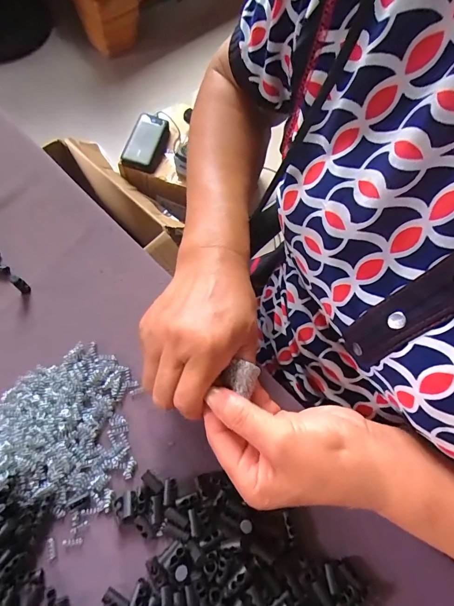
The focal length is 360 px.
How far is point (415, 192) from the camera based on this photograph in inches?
7.80

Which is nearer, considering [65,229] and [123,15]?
[65,229]

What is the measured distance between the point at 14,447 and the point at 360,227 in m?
0.30

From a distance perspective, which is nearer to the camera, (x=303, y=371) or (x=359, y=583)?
(x=359, y=583)

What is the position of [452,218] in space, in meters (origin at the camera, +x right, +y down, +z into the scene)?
(0.119, -0.044, 0.188)

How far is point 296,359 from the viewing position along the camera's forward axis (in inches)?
13.76

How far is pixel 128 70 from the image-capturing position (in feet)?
4.05

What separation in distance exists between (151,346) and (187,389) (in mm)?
40

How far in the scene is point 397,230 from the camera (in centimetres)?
21.2

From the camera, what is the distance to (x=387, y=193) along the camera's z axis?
0.666 feet

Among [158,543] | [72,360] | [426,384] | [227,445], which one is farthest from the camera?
[72,360]

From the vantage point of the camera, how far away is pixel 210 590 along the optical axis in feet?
0.80

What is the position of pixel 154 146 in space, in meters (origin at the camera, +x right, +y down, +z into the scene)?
(-0.180, -0.385, 0.882)

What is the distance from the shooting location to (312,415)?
23.0 cm

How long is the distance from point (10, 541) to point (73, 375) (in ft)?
0.39

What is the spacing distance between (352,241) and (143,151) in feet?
2.51

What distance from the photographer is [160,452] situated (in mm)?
290

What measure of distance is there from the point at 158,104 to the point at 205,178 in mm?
1505

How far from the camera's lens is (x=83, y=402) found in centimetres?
29.6

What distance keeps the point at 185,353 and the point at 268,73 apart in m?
0.23

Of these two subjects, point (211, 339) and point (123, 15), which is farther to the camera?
point (123, 15)

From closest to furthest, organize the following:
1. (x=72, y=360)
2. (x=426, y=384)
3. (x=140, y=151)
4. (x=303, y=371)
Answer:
(x=426, y=384) < (x=72, y=360) < (x=303, y=371) < (x=140, y=151)

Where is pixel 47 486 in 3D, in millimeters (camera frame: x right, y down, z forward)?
(-136, 138, 270)
